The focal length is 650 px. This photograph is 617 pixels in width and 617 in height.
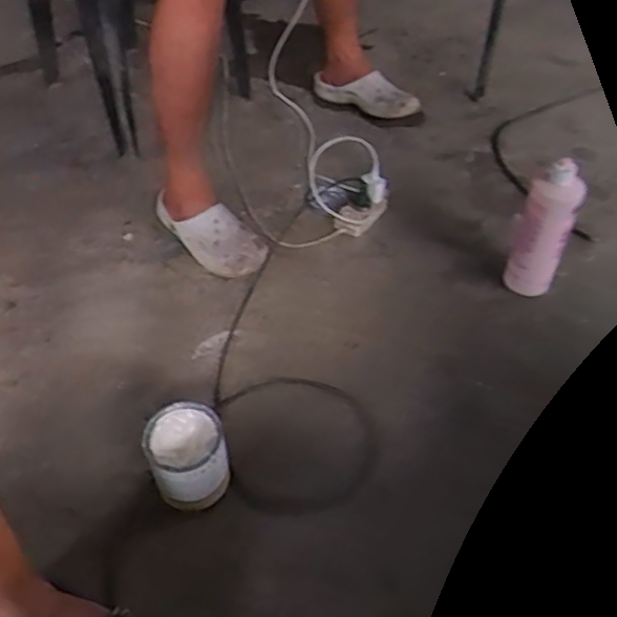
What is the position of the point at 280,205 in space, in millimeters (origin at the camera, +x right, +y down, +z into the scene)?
(-56, -209, 1318)

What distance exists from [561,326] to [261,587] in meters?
0.660

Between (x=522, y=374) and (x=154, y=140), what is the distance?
1.083m

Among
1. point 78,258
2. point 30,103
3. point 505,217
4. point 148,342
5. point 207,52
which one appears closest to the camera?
point 207,52

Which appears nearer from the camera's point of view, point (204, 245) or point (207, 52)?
point (207, 52)

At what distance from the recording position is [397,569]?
82.2 cm

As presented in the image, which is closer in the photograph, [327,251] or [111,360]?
[111,360]

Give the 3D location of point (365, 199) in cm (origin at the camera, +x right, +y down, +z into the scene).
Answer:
(11.3, -21.4, 128.5)

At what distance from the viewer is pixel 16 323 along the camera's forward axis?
1088 mm

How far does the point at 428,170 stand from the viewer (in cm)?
138.2

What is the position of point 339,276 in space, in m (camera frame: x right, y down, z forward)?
(0.057, -0.058, 1.189)

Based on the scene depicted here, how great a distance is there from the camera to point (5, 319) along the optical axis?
1.095 meters

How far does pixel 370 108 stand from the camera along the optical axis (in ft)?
5.013

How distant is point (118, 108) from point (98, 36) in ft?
0.442

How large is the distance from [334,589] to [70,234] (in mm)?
809

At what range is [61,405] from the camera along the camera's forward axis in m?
0.996

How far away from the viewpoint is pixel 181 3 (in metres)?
0.963

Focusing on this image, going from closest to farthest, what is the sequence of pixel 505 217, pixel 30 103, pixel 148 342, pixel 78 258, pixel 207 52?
pixel 207 52 → pixel 148 342 → pixel 78 258 → pixel 505 217 → pixel 30 103

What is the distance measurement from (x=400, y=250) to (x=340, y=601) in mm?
672

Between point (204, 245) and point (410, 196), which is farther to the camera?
point (410, 196)

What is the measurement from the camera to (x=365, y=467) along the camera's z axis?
3.059 ft

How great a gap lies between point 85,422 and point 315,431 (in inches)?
13.57

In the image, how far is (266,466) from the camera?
3.057 feet
